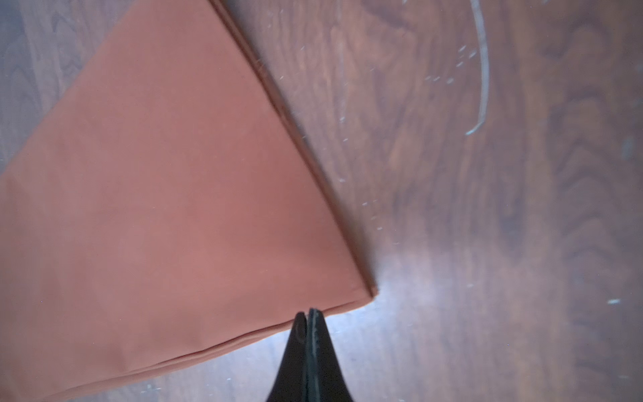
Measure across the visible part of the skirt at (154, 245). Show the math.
Real size ≈ 24.4 cm
Edge pixels: (90, 60), (195, 363)
Apparent size = √((195 - 90)² + (363 - 60)²) = 321 px
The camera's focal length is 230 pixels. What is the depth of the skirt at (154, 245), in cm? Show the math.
Distance from the camera = focal length × real size / apparent size = 230 × 24.4 / 321 = 17.5 cm
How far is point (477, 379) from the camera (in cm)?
14.0
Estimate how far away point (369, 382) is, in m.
0.155
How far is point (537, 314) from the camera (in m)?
0.130
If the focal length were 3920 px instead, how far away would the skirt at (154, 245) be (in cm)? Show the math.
Distance from the camera = focal length × real size / apparent size = 3920 × 24.4 / 321 = 298.0 cm
